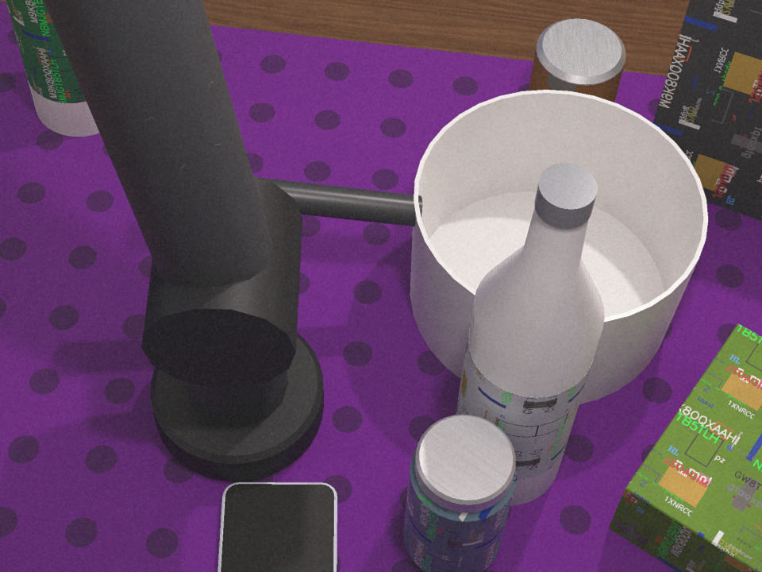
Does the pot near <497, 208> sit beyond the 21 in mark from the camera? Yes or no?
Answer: yes
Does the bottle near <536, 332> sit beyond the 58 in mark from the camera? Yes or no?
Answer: no
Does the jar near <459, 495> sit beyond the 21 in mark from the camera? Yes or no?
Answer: yes
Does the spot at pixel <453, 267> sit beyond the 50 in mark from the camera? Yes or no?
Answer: no
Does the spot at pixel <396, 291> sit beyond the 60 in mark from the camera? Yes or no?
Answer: no
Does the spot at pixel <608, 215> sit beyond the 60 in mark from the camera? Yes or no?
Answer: no
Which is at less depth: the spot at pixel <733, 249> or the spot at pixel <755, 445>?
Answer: spot at pixel <755, 445>
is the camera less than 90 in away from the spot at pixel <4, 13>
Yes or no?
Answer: yes
